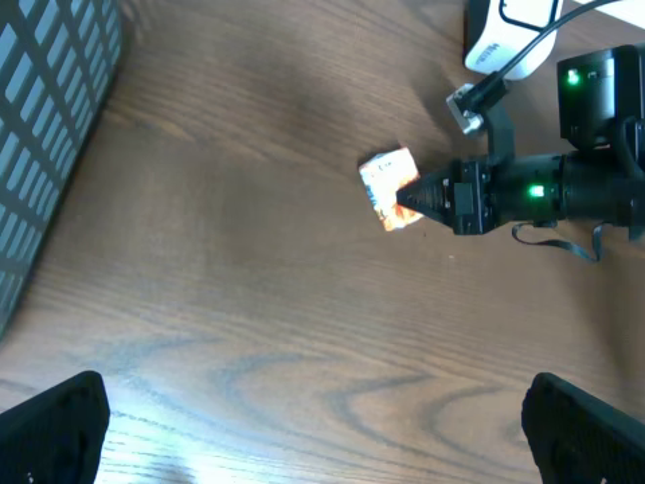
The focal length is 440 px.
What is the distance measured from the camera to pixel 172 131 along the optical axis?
42.6 centimetres

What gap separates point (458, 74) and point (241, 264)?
1.144ft

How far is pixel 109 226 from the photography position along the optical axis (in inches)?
15.54

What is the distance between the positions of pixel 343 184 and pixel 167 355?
24.0 centimetres

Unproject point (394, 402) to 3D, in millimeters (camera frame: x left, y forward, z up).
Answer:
(-71, 434, -160)

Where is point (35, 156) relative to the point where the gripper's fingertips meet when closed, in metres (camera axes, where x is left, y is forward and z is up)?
(0.180, 0.176, 0.088)

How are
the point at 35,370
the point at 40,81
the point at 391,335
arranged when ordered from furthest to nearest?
the point at 391,335, the point at 35,370, the point at 40,81

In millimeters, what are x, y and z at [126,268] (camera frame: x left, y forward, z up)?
(178, 392, -24)

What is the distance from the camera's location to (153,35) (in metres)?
0.439

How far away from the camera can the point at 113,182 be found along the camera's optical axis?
40.3 cm

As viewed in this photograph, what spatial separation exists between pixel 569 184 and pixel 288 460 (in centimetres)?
33.4

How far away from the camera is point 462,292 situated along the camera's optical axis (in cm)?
47.6

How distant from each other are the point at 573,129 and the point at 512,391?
0.285 metres

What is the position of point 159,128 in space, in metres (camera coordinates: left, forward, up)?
(0.160, 0.423, 0.111)

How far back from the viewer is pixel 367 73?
1.628ft

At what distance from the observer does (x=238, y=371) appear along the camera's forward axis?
401mm

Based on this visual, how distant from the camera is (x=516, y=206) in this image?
36.5 cm

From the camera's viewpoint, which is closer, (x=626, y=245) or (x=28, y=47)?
(x=28, y=47)

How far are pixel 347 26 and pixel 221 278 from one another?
0.322 m

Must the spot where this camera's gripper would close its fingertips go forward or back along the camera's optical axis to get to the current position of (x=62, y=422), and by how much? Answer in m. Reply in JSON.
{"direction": "back", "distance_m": 0.017}

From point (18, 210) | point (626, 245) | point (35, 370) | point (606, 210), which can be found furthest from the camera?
point (626, 245)

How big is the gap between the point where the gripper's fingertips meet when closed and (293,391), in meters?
0.334

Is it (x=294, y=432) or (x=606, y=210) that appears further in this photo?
(x=294, y=432)

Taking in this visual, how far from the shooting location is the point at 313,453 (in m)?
0.405

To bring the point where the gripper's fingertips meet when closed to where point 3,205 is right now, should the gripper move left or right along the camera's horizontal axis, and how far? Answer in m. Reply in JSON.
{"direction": "left", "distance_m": 0.183}

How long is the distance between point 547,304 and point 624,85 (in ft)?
0.916

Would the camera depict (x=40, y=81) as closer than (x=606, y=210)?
Yes
